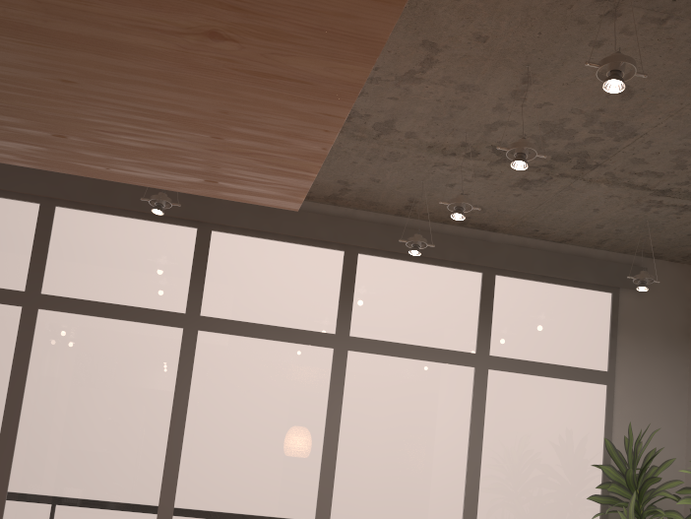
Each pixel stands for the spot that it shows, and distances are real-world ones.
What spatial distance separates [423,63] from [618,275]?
10.2 feet

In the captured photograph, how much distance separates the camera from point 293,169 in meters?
3.22

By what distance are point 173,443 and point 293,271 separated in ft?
4.61

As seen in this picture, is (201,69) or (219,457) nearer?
(201,69)

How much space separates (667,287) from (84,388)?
4.27 m

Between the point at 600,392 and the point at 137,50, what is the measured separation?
4760 mm

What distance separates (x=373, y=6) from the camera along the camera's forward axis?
2.08m

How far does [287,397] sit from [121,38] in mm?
3725

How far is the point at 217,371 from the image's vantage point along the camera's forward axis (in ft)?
18.8

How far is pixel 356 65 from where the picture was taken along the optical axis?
7.79ft

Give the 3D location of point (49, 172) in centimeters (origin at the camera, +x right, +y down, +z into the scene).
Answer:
(-193, -56, 576)

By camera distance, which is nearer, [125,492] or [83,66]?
[83,66]

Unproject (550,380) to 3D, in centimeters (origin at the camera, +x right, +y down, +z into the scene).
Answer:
(147, 87, 618)

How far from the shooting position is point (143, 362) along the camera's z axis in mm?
5645

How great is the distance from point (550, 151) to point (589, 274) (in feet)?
6.08

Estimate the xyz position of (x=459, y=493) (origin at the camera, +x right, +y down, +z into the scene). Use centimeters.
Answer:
(78, 161, 586)

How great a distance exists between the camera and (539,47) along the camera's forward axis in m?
3.74

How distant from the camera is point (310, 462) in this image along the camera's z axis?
571cm

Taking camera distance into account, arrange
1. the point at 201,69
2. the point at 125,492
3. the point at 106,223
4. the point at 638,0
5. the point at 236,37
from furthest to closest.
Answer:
the point at 106,223
the point at 125,492
the point at 638,0
the point at 201,69
the point at 236,37

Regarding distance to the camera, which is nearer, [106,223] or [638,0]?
[638,0]

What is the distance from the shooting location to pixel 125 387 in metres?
5.59

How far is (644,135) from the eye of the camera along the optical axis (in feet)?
14.6

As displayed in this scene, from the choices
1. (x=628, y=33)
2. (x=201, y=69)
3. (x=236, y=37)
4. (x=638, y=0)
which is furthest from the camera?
(x=628, y=33)
